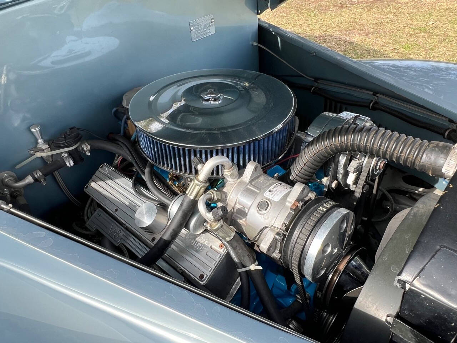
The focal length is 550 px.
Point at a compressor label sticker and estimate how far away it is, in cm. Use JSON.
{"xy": [277, 191], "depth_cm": 101.7}
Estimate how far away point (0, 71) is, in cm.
115.4
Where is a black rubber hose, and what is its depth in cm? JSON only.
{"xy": [371, 147], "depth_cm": 99.4}
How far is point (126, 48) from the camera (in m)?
1.346
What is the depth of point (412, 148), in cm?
95.2
